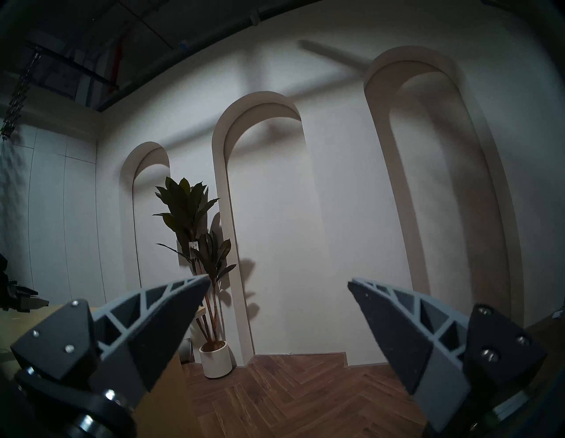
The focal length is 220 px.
Q1. Checking: how far is the surface at (281,24) from my camera right now? Answer in a sentence.
A1. I'd estimate 171 cm.

Q2. Estimate depth: the surface at (300,312). Tell me briefly.
A2. Close to 167 cm.

Q3. Seen from the camera, which is farther off, the surface at (296,13) or the surface at (102,160)? Answer in a sentence.
A3. The surface at (102,160) lies farther out.

